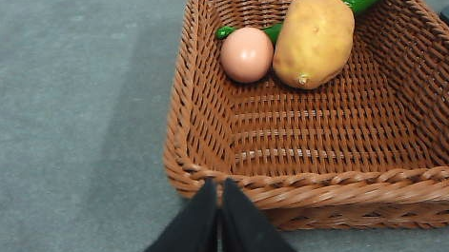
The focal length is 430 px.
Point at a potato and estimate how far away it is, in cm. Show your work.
Pixel: (315, 39)
Endpoints: (282, 30), (350, 52)
Size in pixels = √((350 - 282)² + (52 - 30)²) = 71 px
Actual size ≈ 5.4 cm
Depth = focal length · actual size / size in pixels = 430 · 5.4 / 71 = 32.7 cm
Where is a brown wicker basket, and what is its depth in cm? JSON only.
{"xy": [404, 142], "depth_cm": 29.5}
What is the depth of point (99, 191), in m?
0.285
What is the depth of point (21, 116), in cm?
36.1
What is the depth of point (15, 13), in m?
0.552
